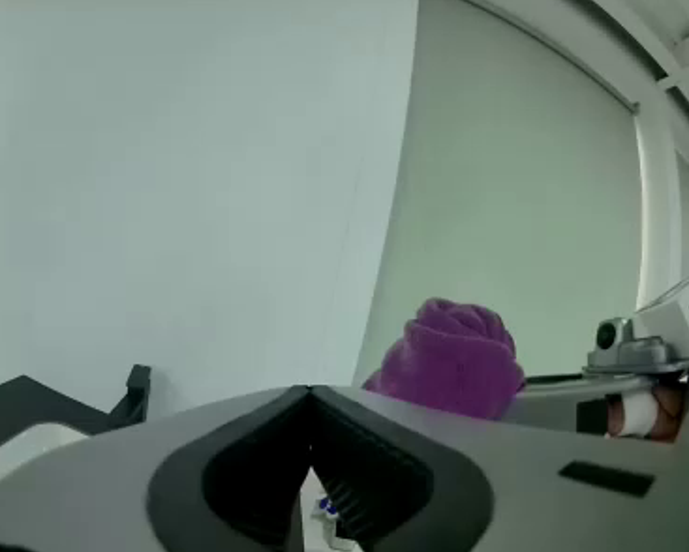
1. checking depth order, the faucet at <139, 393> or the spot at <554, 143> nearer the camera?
The faucet at <139, 393>.
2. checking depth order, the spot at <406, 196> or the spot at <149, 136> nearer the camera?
The spot at <149, 136>.
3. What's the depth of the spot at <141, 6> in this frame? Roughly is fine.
506 millimetres.
